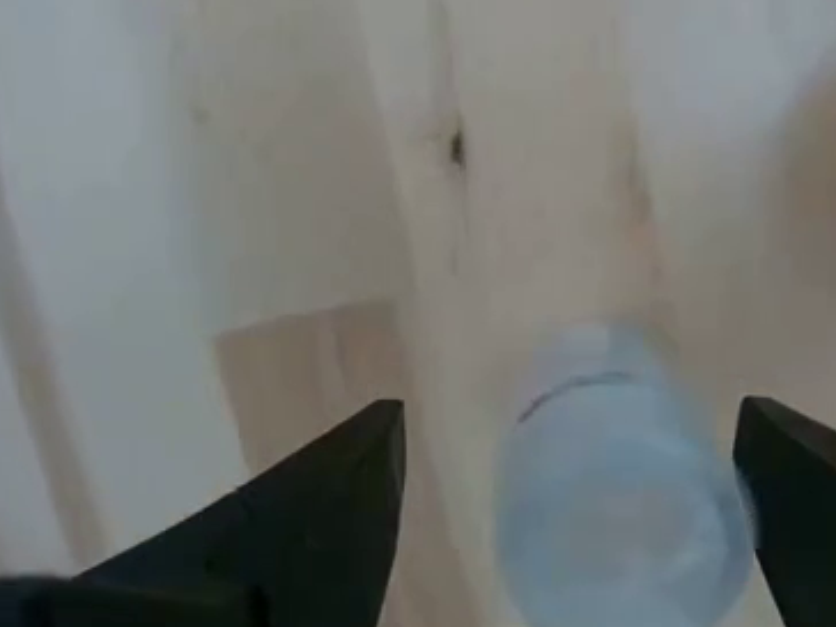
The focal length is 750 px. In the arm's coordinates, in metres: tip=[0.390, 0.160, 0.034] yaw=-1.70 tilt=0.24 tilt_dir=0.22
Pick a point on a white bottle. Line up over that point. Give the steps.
White bottle: pixel (621, 504)
Going straight down, the gripper lands at: (580, 433)
Error right in the image ≈ 0.005 m
Error up in the image ≈ -0.004 m
Image right, in the arm's axes = (cos(yaw), sin(yaw)) = (cos(-1.70), sin(-1.70)) = (-0.129, -0.992)
Image up, in the arm's axes = (-sin(yaw), cos(yaw)) = (0.992, -0.129)
Move = error right × image right + error up × image up = 0.005 × (-0.129, -0.992) + (-0.004) × (0.992, -0.129) = (-0.005, -0.004) m
New position = tip + move = (0.390, 0.160) + (-0.005, -0.004) = (0.385, 0.156) m
Distance to move = √((-0.005)² + (-0.004)²) = 0.006 m
Lined up already (within 0.02 m)? 0.006 < 0.02, so yes
